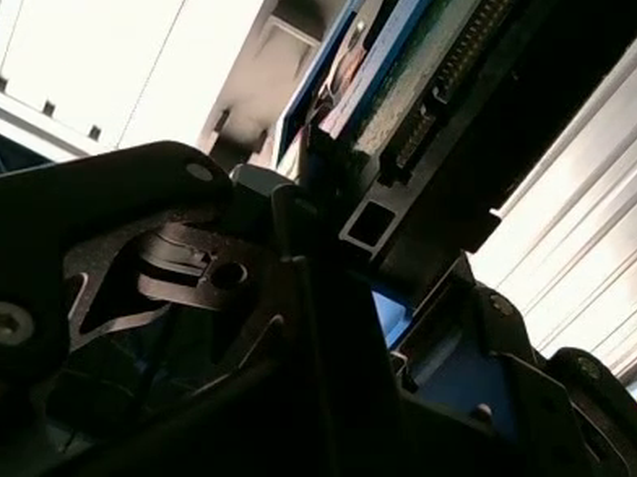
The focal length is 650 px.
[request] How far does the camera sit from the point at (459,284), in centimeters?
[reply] 13.0 cm.
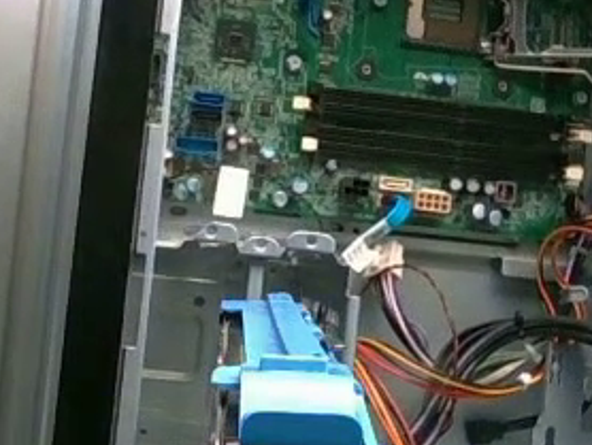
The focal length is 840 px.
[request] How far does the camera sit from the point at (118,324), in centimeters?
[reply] 27.8 cm.
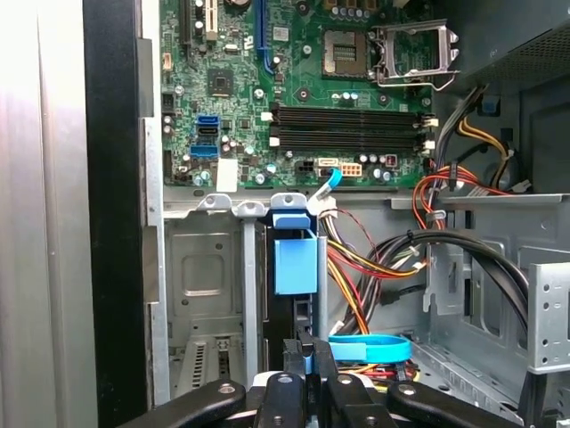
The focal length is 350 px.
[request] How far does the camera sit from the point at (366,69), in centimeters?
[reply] 31.6 cm.
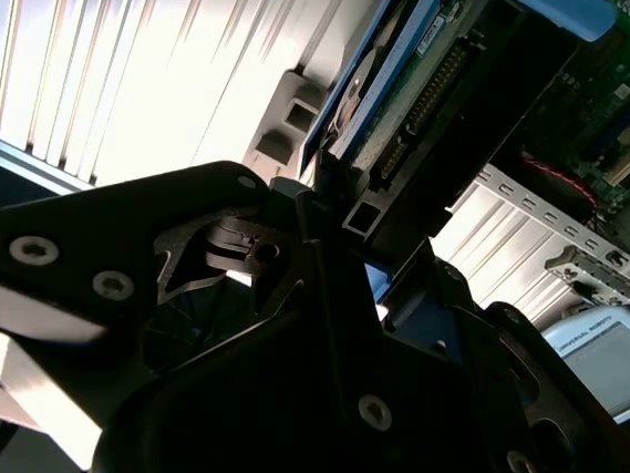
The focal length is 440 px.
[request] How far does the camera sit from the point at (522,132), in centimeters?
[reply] 44.7 cm.
